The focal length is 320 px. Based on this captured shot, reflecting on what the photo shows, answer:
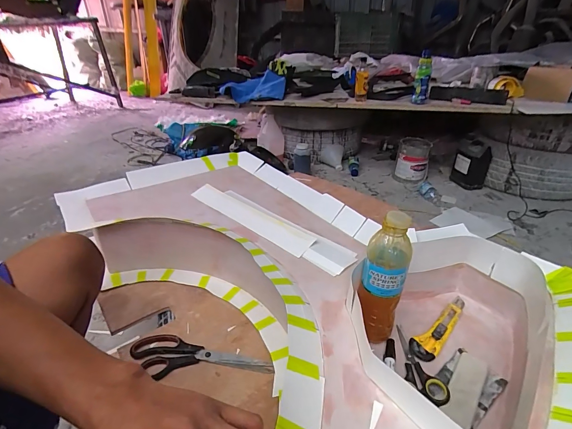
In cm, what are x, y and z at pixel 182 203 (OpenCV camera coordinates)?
(-23.6, -2.4, 72.8)

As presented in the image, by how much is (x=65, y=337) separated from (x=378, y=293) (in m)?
0.366

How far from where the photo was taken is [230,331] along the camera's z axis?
0.588 m

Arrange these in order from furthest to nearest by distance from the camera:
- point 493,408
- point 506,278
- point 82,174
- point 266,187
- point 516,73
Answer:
1. point 82,174
2. point 516,73
3. point 266,187
4. point 506,278
5. point 493,408

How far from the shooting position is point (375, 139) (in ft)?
7.735

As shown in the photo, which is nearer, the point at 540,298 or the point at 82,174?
the point at 540,298

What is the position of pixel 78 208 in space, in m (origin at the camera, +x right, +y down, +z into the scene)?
(-0.472, -0.014, 0.726)

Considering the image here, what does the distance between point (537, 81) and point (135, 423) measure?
1954mm

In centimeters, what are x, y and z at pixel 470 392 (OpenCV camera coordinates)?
(24.2, 23.3, 41.8)

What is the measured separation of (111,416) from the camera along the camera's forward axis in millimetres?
239

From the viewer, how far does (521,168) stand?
1.598 m

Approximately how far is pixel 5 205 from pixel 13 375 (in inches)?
66.16

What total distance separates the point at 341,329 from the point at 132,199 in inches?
22.22

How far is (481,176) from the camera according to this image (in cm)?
167.6

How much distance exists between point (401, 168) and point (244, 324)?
4.581 feet

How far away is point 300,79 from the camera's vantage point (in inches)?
78.59

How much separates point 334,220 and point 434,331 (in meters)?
0.269

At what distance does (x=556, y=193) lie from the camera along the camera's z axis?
1.550 m

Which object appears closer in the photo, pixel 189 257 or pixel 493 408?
pixel 493 408

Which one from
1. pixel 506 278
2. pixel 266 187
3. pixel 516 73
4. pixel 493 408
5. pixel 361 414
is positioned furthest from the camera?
pixel 516 73

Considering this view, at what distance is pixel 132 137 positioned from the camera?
247.5 cm

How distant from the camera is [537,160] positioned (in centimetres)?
158.4

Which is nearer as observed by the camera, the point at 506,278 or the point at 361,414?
the point at 361,414
